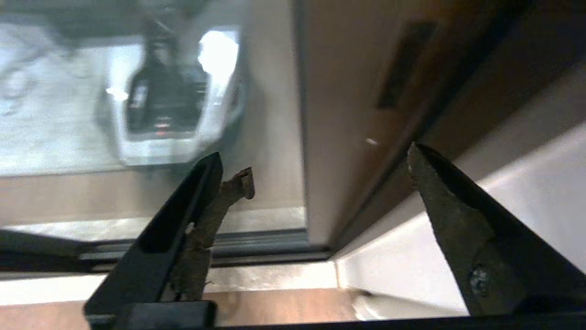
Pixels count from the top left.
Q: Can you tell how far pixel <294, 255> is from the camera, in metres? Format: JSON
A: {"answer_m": 1.132}
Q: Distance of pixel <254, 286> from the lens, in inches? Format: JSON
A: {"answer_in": 43.8}
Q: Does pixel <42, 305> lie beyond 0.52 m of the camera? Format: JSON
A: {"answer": true}
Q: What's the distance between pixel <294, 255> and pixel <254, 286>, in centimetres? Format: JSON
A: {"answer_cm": 18.8}
